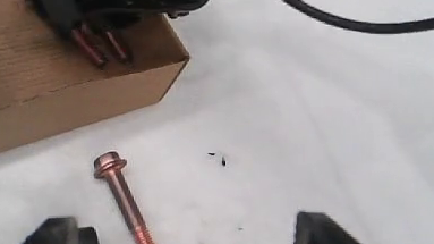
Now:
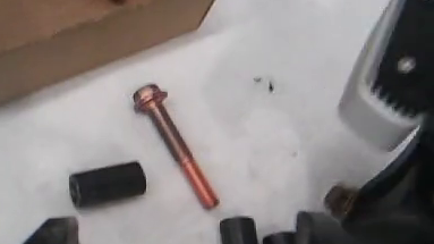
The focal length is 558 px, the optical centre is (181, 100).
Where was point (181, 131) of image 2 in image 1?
[137, 199]
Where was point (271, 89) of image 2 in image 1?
[223, 164]
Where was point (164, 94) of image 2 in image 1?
[124, 162]
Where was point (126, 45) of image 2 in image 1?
[92, 115]
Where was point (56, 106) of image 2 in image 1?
[19, 167]
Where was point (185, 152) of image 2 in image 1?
[138, 220]
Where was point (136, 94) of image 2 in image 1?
[97, 161]
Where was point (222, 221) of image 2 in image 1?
out of view
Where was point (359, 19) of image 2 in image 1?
[307, 105]
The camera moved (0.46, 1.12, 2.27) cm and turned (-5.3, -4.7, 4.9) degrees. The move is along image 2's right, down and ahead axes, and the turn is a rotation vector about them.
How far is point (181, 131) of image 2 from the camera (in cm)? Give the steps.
Match in image 1: (137, 199)
Lens distortion: small
Corrected for the turn = (137, 199) rotated by (5.3, 4.7, -4.9) degrees = (189, 148)
Parallax in y = 148 - 131 = 17 px
Pixels from centre = 148 - 100 = 48 px
Depth = (focal length · move down - pixels from centre · move ahead) / parallax = (558 · 1.12 - 48 · 2.27) / 17 = (624.96 - 108.96) / 17 = 516 / 17 = 30.4 cm
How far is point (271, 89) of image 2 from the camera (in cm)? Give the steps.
Match in image 1: (223, 164)
Lens distortion: small
Corrected for the turn = (223, 164) rotated by (5.3, 4.7, -4.9) degrees = (272, 107)
Parallax in y = 107 - 89 = 18 px
Pixels from centre = 107 - 100 = 7 px
Depth = (focal length · move down - pixels from centre · move ahead) / parallax = (558 · 1.12 - 7 · 2.27) / 18 = (624.96 - 15.89) / 18 = 609.07 / 18 = 33.8 cm
